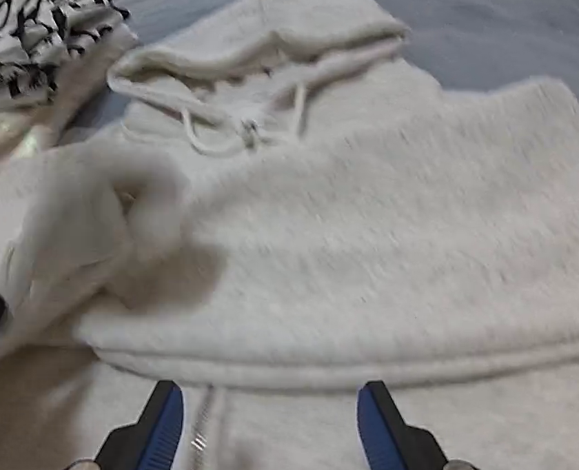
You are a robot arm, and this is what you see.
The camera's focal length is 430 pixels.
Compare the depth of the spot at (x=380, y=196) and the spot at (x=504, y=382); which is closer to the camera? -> the spot at (x=504, y=382)
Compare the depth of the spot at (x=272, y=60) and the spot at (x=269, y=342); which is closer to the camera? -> the spot at (x=269, y=342)
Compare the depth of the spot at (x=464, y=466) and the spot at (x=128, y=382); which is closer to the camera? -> the spot at (x=464, y=466)
